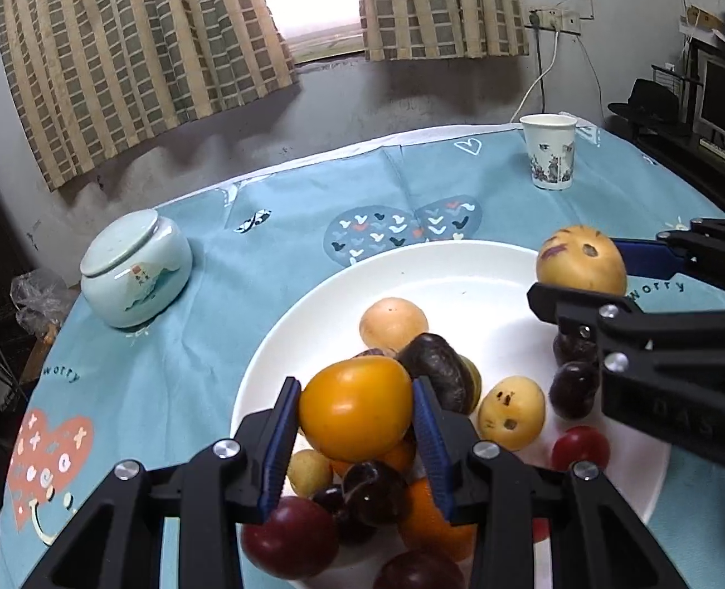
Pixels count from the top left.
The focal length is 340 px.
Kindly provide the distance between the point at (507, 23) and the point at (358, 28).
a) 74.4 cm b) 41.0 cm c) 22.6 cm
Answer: b
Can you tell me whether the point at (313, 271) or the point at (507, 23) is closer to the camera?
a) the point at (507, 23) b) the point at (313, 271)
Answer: b
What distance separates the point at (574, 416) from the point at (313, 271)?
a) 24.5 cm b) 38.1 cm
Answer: a
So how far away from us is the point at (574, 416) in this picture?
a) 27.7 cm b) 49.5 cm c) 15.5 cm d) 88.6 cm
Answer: c
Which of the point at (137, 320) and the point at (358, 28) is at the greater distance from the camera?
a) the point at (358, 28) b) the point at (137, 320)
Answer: a
